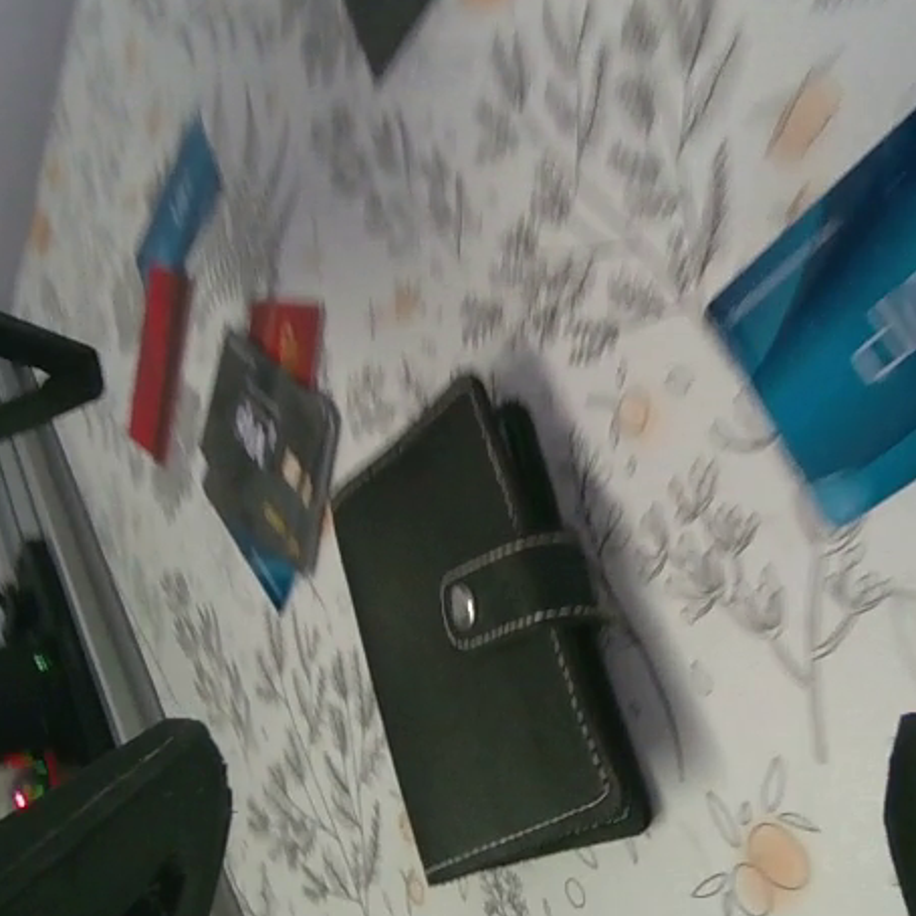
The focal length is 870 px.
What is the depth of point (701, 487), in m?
0.178
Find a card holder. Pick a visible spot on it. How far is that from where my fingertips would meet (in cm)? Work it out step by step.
Where the fingertips would meet: at (566, 761), depth ≈ 9.5 cm
Card holder: at (483, 618), depth ≈ 19.5 cm
Forward = object depth − fingertip depth = 19.5 − 9.5 = 10.0 cm
Right of the fingertips ≈ -1.7 cm
Down from the fingertips ≈ 0.3 cm
Total distance = √(forward² + right² + down²) = √(10.0² + (-1.7)² + 0.3²) = 10.1 cm
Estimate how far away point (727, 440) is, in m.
0.174
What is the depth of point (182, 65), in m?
0.390
